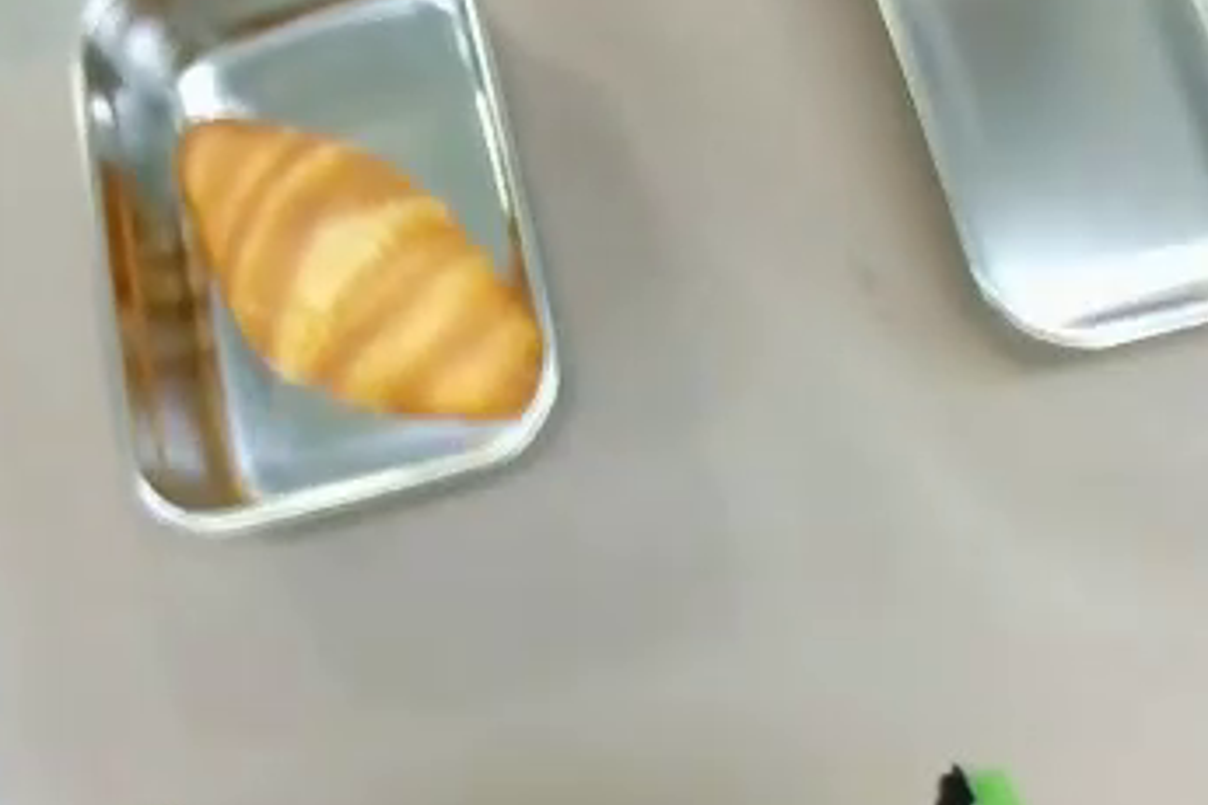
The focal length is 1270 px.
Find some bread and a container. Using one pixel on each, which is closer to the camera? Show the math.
Bread: pixel (365, 267), depth ≈ 34.9 cm
Container: pixel (393, 36), depth ≈ 39.7 cm
Comparison: 34.9 < 39.7
Answer: bread
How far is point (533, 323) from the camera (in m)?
0.355
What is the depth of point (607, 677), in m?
0.368
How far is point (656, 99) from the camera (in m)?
0.381
